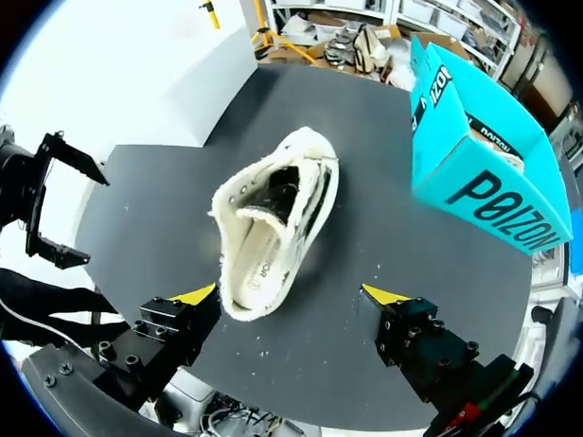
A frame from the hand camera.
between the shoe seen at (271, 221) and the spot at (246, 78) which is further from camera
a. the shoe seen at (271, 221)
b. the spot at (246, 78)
b
